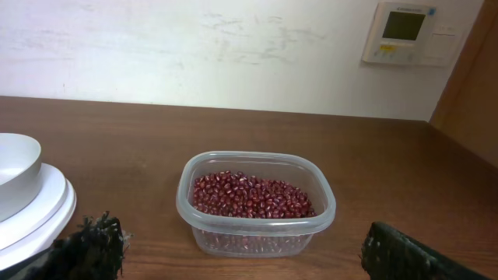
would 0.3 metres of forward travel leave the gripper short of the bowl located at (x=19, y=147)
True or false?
false
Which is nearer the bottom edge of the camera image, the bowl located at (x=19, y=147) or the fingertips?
the fingertips
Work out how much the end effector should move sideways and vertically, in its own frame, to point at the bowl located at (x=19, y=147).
left by 0.259 metres, down by 0.055 metres
